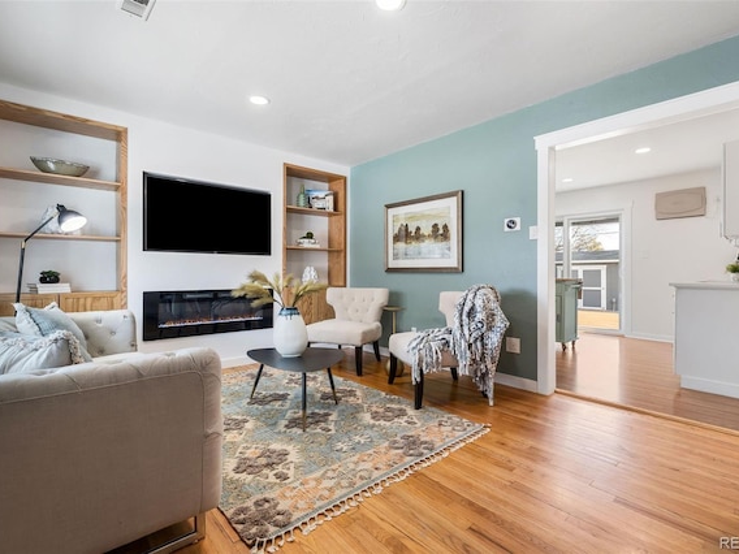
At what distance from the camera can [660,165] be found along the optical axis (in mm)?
4734

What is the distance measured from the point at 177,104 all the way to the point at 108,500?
3.04 metres

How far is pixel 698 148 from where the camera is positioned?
4.07 meters

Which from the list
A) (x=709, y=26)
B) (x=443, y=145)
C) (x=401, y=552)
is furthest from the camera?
(x=443, y=145)

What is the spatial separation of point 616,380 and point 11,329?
448 centimetres

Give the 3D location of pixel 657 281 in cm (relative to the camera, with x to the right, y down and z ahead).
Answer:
(446, 7, 529)

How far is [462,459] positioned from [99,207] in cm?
368

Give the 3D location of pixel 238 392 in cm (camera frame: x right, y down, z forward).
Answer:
(-107, 95, 302)

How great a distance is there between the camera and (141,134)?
3.40m

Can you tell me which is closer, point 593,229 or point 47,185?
point 47,185

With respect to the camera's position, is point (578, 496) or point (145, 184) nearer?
point (578, 496)

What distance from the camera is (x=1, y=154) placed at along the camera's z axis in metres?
3.01

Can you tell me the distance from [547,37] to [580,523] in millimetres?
2531

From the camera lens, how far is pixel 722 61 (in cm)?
207

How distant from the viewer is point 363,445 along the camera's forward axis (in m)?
2.05

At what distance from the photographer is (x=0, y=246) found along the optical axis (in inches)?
118

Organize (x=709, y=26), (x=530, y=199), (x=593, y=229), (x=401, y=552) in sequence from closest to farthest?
(x=401, y=552)
(x=709, y=26)
(x=530, y=199)
(x=593, y=229)

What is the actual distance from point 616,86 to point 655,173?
3.57 meters

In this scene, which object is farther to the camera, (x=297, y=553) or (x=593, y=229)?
(x=593, y=229)

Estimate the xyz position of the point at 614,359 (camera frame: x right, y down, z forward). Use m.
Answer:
(2.89, 0.97, 4.05)

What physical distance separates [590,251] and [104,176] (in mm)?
7033

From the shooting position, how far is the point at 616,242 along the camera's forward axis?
19.4 ft

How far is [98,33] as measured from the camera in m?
2.21
